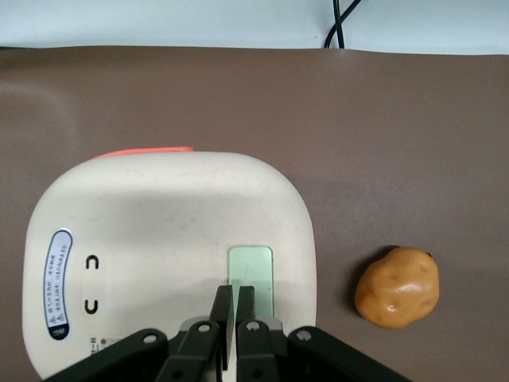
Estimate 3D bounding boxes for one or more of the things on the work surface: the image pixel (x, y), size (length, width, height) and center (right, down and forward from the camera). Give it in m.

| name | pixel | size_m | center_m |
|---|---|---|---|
| orange-brown potato | [401, 288] | [0.087, 0.062, 0.056] | [0.144, 0.099, 0.316] |

